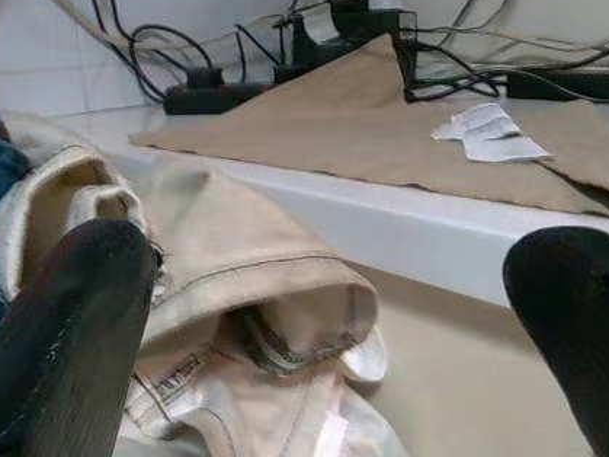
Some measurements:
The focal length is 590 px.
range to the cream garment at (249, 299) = 8.1 inches
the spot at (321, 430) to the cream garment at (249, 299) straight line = 3.2 inches
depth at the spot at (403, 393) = 13.4 inches
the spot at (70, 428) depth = 2.6 inches
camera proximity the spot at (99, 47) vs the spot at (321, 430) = The spot at (321, 430)
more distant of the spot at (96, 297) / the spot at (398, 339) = The spot at (398, 339)
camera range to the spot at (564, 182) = 13.7 inches
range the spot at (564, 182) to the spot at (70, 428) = 13.3 inches
